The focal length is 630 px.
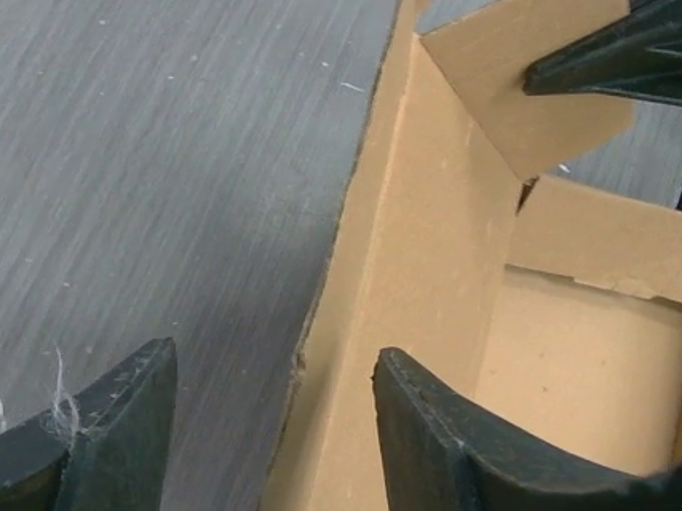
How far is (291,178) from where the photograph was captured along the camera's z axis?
1.384 feet

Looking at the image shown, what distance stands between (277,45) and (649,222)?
0.859ft

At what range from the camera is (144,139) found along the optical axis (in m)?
0.40

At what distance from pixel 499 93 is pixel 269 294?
0.21 m

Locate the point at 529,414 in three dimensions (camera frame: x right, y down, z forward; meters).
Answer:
(0.124, 0.106, 0.425)

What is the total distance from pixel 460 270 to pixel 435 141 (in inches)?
2.43

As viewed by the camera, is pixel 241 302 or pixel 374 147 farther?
pixel 241 302

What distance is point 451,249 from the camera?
242 mm

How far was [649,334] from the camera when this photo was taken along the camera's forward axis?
45.7 centimetres

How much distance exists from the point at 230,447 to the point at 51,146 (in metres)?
0.22

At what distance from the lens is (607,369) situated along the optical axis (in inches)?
17.54

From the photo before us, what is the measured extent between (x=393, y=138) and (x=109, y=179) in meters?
0.26

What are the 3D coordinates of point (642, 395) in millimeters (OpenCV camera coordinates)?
(208, 97, 449)

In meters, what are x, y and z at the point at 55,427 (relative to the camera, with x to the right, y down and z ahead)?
(-0.042, 0.025, 0.088)

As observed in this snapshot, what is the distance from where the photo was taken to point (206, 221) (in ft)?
1.31

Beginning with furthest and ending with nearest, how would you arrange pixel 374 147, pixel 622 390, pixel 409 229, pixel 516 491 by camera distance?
pixel 622 390 → pixel 409 229 → pixel 374 147 → pixel 516 491

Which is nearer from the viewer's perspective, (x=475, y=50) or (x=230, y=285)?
(x=475, y=50)

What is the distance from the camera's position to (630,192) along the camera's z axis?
499 mm

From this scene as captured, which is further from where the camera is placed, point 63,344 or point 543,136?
point 63,344

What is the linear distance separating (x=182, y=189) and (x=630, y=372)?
0.33m

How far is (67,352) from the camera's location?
0.36 metres

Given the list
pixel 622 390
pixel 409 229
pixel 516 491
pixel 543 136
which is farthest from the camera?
pixel 622 390

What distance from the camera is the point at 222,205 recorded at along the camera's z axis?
40.5 cm
